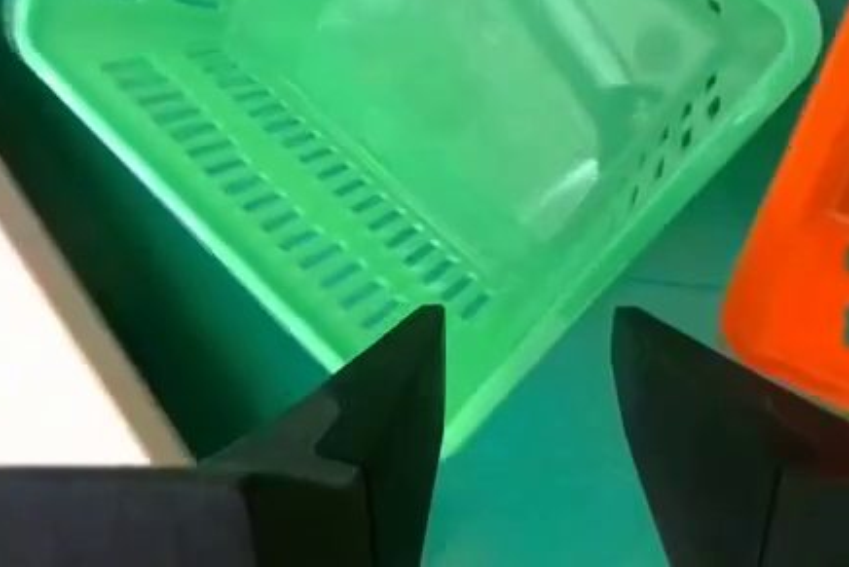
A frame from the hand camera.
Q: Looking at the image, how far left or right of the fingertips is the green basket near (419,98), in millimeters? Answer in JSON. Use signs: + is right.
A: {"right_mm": -29}
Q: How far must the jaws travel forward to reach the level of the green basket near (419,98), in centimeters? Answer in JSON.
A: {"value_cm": 8.8}
